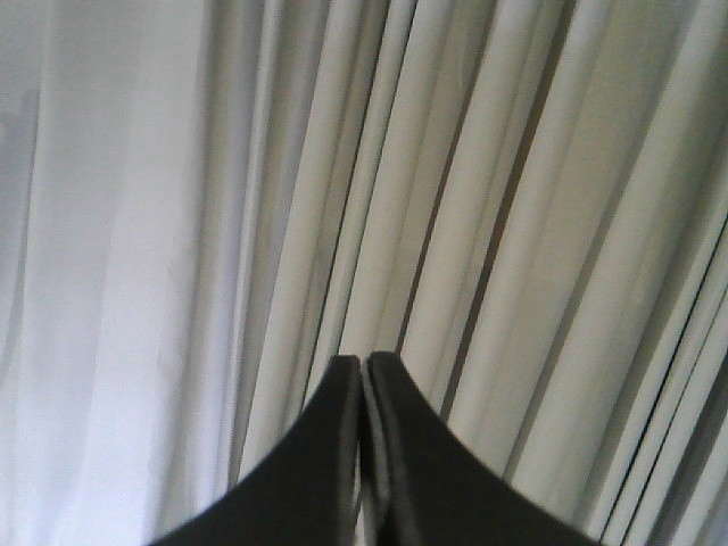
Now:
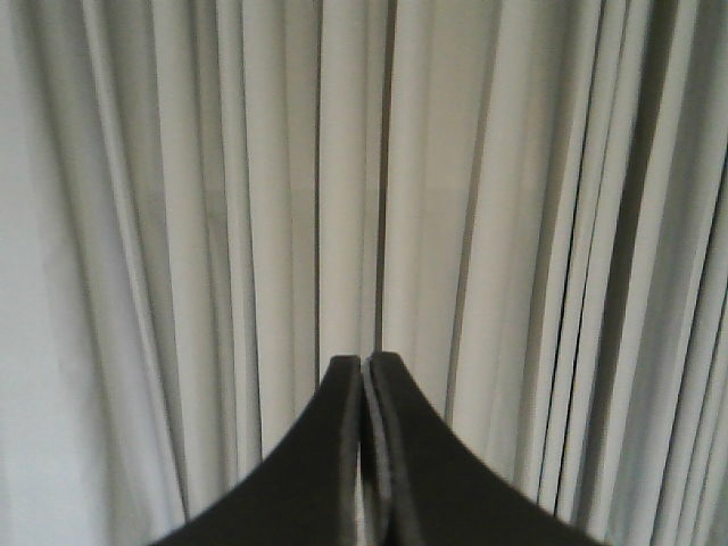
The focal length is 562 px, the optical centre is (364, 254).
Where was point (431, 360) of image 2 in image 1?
[493, 444]
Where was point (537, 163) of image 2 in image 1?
[650, 281]
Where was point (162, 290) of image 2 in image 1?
[259, 310]
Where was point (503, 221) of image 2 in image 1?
[601, 331]
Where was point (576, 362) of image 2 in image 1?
[643, 491]
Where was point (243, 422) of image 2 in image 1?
hidden
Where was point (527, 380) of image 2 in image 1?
[586, 493]
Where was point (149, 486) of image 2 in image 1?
[200, 484]
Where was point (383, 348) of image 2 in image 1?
[449, 421]
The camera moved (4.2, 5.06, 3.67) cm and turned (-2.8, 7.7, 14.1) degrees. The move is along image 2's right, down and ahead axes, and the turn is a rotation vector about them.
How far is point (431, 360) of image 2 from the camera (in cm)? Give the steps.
Same point in image 1: (493, 444)
Lens distortion: small
Without the rotation = (493, 444) rotated by (2.8, -7.7, -14.1) degrees = (452, 383)
Parallax in y = 383 - 360 = 23 px
Pixels from centre = 383 - 254 = 129 px
Depth = (focal length * move down - pixels from centre * move ahead) / parallax = (562 * 5.06 - 129 * 3.67) / 23 = (2843.72 - 473.43) / 23 = 2370.29 / 23 = 103.1 cm
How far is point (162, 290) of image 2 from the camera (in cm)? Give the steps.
Same point in image 1: (259, 310)
Lens distortion: small
Without the rotation = (259, 310) rotated by (2.8, -7.7, -14.1) degrees = (194, 318)
Parallax in x = 194 - 162 = 32 px
Pixels from centre = 194 - 364 = -170 px
Depth = (focal length * move right - pixels from centre * move ahead) / parallax = (562 * 4.2 - (-170) * 3.67) / 32 = (2360.4 - (-623.9)) / 32 = 2984.3 / 32 = 93.3 cm
